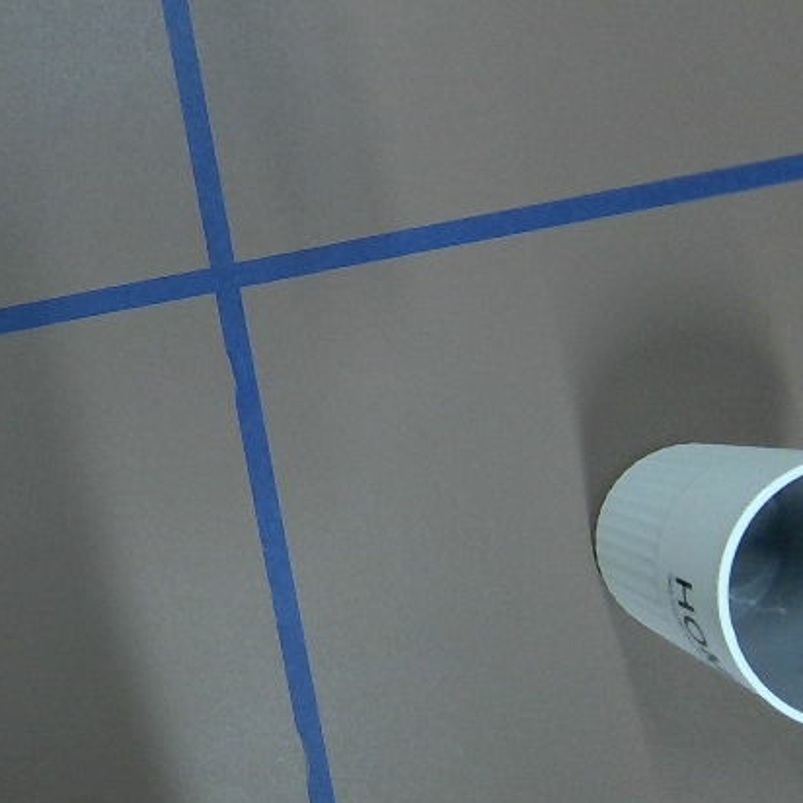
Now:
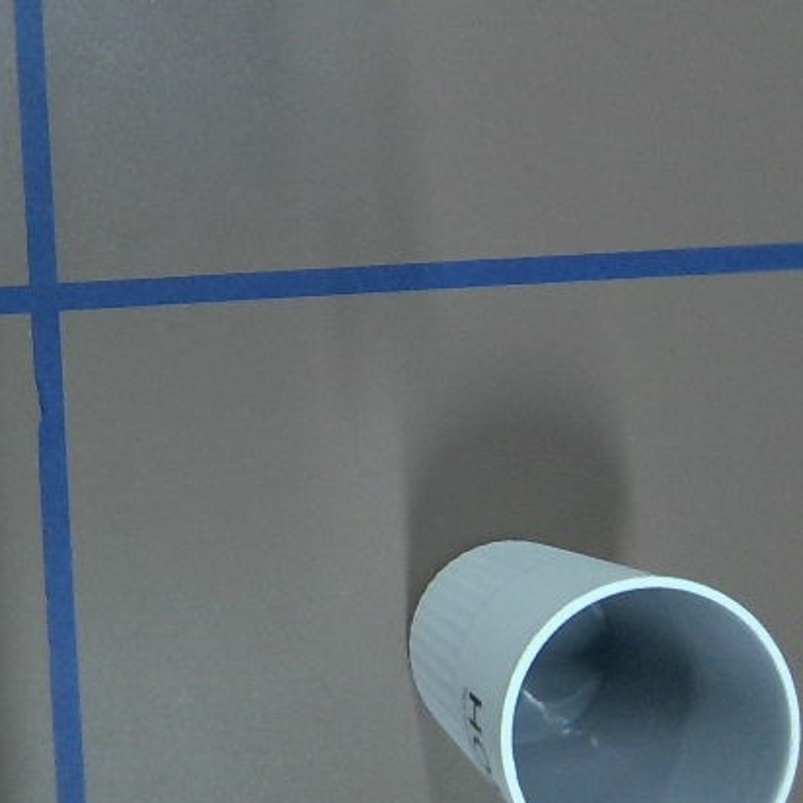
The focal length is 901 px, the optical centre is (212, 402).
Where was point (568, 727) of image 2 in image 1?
[756, 607]
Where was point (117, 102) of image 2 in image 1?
[268, 91]
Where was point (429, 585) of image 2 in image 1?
[609, 494]
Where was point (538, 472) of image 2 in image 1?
[698, 378]
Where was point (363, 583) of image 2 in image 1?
[546, 499]
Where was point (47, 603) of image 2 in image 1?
[263, 549]
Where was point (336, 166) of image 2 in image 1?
[475, 120]
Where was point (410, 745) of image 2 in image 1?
[606, 640]
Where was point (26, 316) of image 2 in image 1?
[210, 296]
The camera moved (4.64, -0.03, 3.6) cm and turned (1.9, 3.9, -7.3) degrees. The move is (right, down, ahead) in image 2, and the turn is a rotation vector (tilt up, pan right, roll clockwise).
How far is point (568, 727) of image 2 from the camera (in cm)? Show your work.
Same point in image 1: (756, 607)
Lens distortion: small
Without the rotation = (756, 607) rotated by (-1.9, -3.9, 7.3) degrees = (649, 693)
Disparity in x = 649 - 568 = 81 px
Pixels from centre = 649 - 212 = 437 px
Depth = (focal length * move right - pixels from centre * move ahead) / disparity = (901 * 4.64 - 437 * 3.6) / 81 = (4180.64 - 1573.2) / 81 = 2607.44 / 81 = 32.2 cm
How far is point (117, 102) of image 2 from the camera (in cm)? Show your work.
Same point in image 1: (268, 91)
Lens distortion: small
Without the rotation = (268, 91) rotated by (-1.9, -3.9, 7.3) degrees = (243, 131)
Disparity in x = 243 - 117 = 126 px
Pixels from centre = 243 - 212 = 31 px
Depth = (focal length * move right - pixels from centre * move ahead) / disparity = (901 * 4.64 - 31 * 3.6) / 126 = (4180.64 - 111.6) / 126 = 4069.04 / 126 = 32.3 cm
